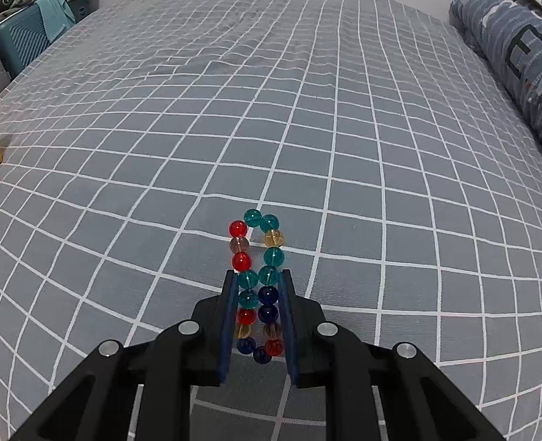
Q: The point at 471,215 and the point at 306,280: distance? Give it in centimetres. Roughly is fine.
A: ~18 centimeters
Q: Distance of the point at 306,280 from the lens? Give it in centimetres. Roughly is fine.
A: ~17 centimeters
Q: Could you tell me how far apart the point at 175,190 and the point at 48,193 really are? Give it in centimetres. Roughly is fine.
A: ~15 centimeters
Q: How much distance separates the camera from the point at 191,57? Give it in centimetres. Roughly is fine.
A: ~37 centimeters
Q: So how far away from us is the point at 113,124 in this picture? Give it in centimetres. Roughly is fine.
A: ~26 centimeters
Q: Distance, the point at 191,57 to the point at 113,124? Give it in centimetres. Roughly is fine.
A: ~21 centimeters
